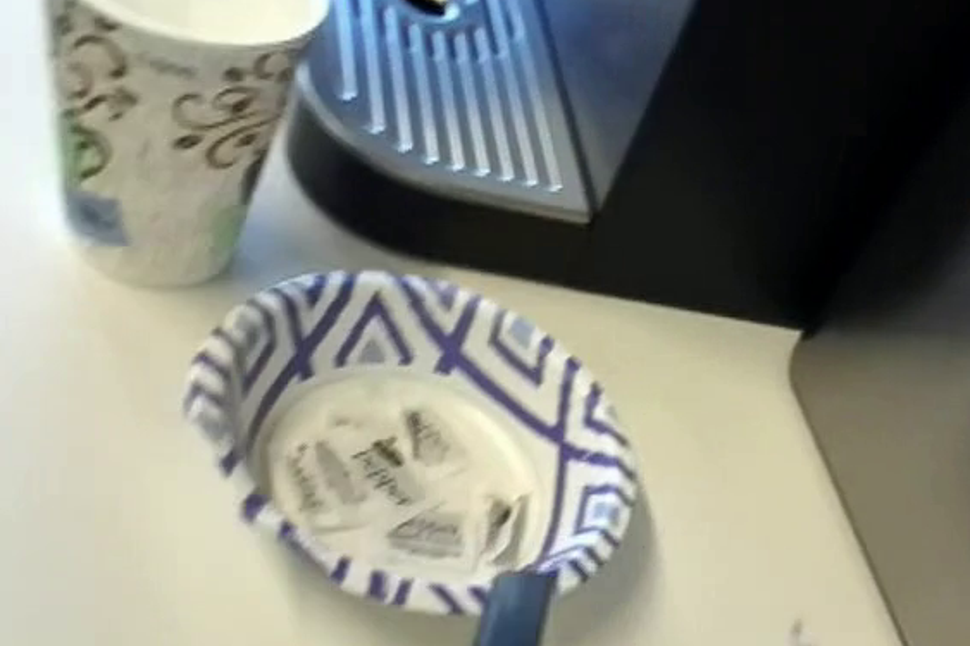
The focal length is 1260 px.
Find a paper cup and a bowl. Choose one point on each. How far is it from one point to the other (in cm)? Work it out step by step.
Paper cup: pixel (166, 138), depth ≈ 40.6 cm
Bowl: pixel (581, 428), depth ≈ 46.1 cm
Gap across the image ≈ 15.8 cm
Depth gap = 46.1 − 40.6 = 5.5 cm
Distance = √(gap across the image² + depth gap²) = √(15.8² + 5.5²) = 16.7 cm
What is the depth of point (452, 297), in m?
0.467
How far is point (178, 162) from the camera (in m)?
0.415
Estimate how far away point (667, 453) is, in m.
0.514
